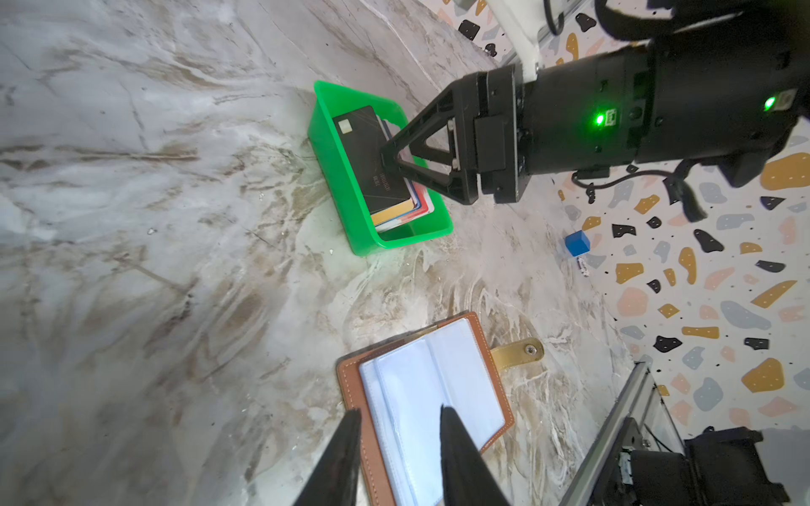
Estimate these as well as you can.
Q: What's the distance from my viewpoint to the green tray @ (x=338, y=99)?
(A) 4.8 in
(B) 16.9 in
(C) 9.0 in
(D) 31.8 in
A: (C)
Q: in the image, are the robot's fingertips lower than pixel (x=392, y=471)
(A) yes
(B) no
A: (B)
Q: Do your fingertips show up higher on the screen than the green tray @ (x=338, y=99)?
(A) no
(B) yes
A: (A)
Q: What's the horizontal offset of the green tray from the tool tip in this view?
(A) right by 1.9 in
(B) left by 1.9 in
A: (B)
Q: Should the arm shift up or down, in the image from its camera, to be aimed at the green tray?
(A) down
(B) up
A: (B)
